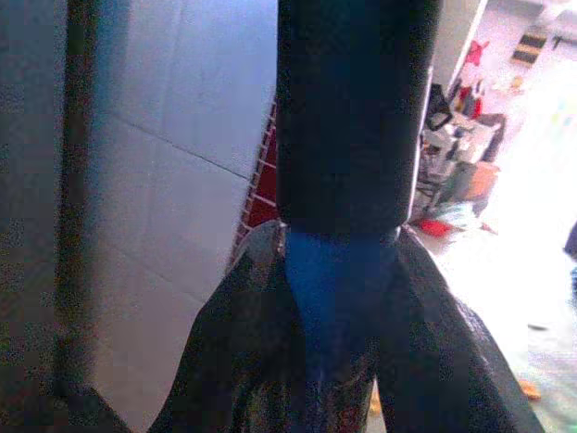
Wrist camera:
Point (x=202, y=133) appears at a camera distance of 0.50 m.
Looking at point (x=306, y=360) and point (x=186, y=17), what sits nearer the lens is point (x=306, y=360).
From the lens, point (x=348, y=415) is about 0.08 m away.
Of point (x=307, y=290) and point (x=145, y=27), the camera is farther from point (x=145, y=27).
Looking through the camera, point (x=61, y=82) is about 0.58 m away.
